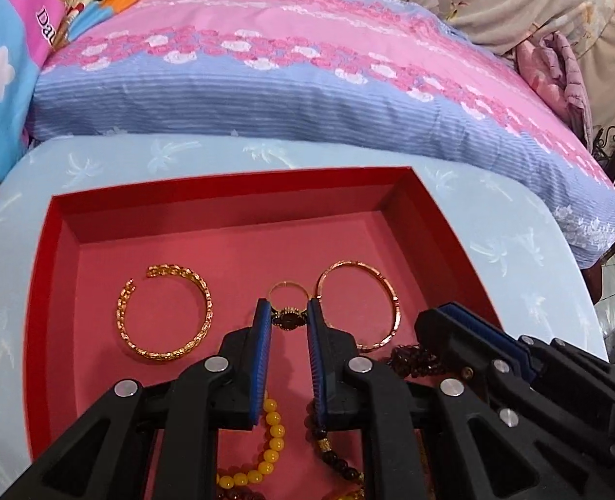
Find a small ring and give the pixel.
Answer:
(286, 302)

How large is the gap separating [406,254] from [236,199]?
0.128 m

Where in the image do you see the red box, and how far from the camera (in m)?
(210, 200), 0.171 m

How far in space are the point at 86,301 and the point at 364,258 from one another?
0.613 ft

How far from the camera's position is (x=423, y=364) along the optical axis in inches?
5.96

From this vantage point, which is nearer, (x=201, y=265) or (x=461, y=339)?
(x=461, y=339)

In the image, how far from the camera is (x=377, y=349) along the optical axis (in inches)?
6.83

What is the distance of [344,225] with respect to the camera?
21.9cm

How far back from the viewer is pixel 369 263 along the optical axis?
0.206 meters

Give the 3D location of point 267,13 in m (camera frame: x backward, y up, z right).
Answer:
(-0.400, 0.410, -0.063)

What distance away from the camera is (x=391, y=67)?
0.358 meters

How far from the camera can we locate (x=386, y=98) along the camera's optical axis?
0.293 meters

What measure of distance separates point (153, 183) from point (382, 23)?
70.0cm

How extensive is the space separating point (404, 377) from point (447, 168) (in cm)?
23.8

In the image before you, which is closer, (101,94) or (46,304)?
(46,304)

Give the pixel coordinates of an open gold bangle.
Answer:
(166, 312)

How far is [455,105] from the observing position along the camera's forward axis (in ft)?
1.105

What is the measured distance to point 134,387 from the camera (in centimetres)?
6.4

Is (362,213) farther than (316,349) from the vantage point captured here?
Yes

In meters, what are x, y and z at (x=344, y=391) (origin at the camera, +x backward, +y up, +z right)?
(-0.074, -0.038, 0.011)
